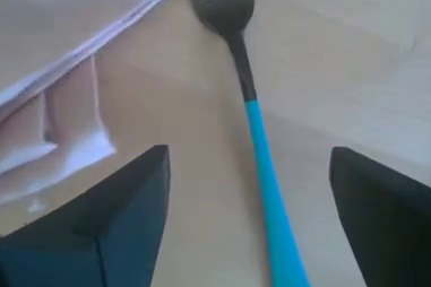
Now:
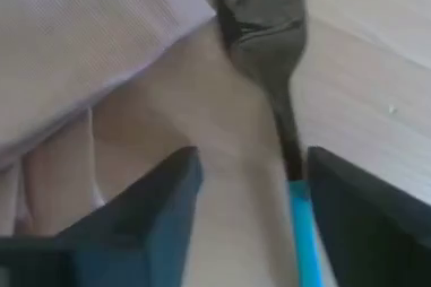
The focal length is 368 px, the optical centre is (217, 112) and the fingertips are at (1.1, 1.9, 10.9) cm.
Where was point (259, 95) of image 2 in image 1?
[223, 45]
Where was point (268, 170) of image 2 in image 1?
[231, 96]
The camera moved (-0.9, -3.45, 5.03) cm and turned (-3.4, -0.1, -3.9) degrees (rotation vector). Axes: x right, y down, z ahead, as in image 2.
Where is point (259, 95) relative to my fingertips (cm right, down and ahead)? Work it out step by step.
In image 1: (223, 45)
Lens distortion: small
With the camera's turn undone = (223, 45) rotated by (3.4, 0.1, 3.9) degrees = (229, 23)
Parallax in y = 23 - 95 = -72 px
Pixels from centre = 23 - 112 = -89 px
Depth = (focal length * move down - pixels from centre * move ahead) / parallax = (368 * (-3.45) - (-89) * 5.03) / (-72) = (-1269.6 - (-447.67)) / (-72) = -821.93 / (-72) = 11.4 cm
Right of the camera = (x - centre x) * depth / focal length = (259 - 217) * 11.4 / 368 = 1.3 cm
Down from the camera = (y - centre y) * depth / focal length = (95 - 112) * 11.4 / 368 = -0.5 cm
From the fingertips = (right, down, depth) - fingertips = (1.3, -0.5, 11.4) - (1.1, 1.9, 10.9) = (0.2, -2.4, 0.5) cm
Is that point where the fingertips would close? no
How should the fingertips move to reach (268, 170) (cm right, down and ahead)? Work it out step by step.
In image 1: (231, 96)
Lens distortion: small
With the camera's turn undone = (231, 96) rotated by (3.4, 0.1, 3.9) degrees = (234, 75)
Parallax in y = 75 - 170 = -95 px
Pixels from centre = 75 - 112 = -37 px
Depth = (focal length * move down - pixels from centre * move ahead) / parallax = (368 * (-3.45) - (-37) * 5.03) / (-95) = (-1269.6 - (-186.11)) / (-95) = -1083.49 / (-95) = 11.4 cm
Right of the camera = (x - centre x) * depth / focal length = (268 - 217) * 11.4 / 368 = 1.6 cm
Down from the camera = (y - centre y) * depth / focal length = (170 - 112) * 11.4 / 368 = 1.8 cm
From the fingertips = (right, down, depth) - fingertips = (1.6, 1.8, 11.4) - (1.1, 1.9, 10.9) = (0.5, -0.1, 0.5) cm
Is that point where the fingertips would close? yes
